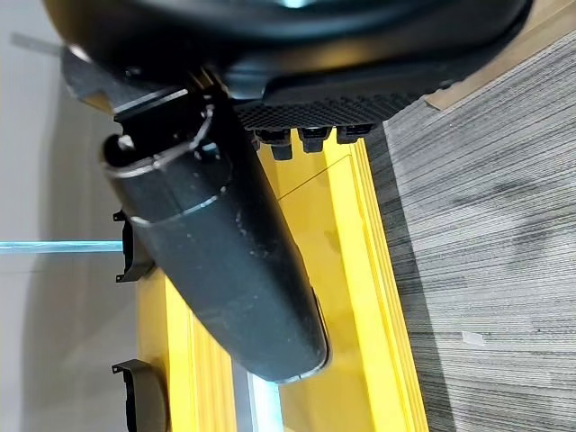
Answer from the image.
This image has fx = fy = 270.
Between point 405,91 and point 404,308, which is at greater depth?
Answer:
Point 404,308
By how much does the camera's distance to point 525,175 exceed its distance to point 265,116 (centimeters)?
Answer:
48.8 centimetres
Looking at this photo, is point 550,109 farther from the camera than point 436,310? (yes/no)
Answer:
No
What's the depth of point 366,384 in this frame (centimeters)?
Answer:
60.1 centimetres
